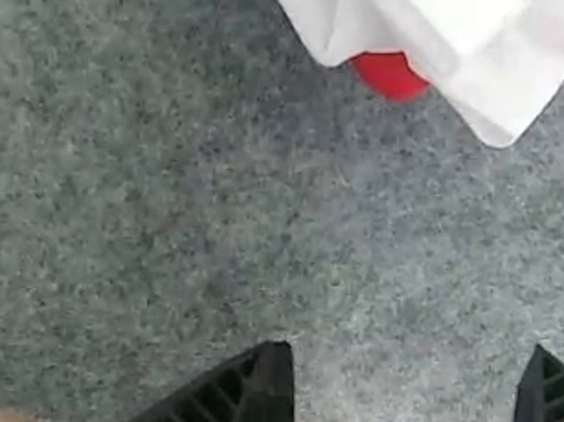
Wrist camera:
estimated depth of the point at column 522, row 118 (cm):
15.0
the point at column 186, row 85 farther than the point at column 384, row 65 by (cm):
2.7
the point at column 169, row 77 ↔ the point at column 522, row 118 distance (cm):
8.3
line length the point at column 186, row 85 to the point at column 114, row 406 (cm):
8.1
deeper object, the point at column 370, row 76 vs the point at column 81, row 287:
point at column 81, row 287
